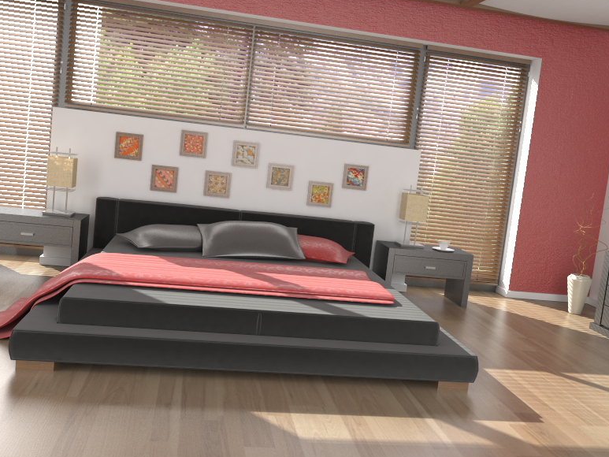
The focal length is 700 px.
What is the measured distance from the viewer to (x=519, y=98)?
6.15 meters

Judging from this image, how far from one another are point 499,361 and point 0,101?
13.8 ft

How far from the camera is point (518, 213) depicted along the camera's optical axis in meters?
6.09

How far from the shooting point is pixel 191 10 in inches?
221

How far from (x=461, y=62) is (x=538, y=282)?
207 cm

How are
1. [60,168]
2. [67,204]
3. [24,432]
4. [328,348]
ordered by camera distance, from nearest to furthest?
[24,432]
[328,348]
[60,168]
[67,204]

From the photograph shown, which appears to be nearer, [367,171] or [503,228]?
[367,171]

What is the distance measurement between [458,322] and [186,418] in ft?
8.83

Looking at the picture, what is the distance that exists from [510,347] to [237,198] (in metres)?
2.41

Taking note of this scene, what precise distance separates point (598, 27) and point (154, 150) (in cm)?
373

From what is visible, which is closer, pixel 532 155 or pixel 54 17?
pixel 54 17

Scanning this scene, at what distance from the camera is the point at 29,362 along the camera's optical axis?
10.3 ft

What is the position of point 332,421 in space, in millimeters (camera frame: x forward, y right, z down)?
(2908, 119, 804)

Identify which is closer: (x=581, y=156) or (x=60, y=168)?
(x=60, y=168)

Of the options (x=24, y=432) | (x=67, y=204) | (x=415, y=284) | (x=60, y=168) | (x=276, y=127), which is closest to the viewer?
(x=24, y=432)

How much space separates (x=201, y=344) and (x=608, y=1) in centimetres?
359

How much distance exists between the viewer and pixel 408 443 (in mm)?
2751

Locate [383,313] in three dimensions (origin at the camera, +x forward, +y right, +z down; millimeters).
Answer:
(3600, 408, 443)

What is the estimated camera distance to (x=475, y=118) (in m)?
6.09

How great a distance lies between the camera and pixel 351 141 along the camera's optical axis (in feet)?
19.7

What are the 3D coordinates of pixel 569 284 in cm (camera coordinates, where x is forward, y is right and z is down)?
(572, 220, 47)

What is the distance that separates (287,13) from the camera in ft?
18.3

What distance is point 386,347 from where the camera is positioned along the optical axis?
3.42m
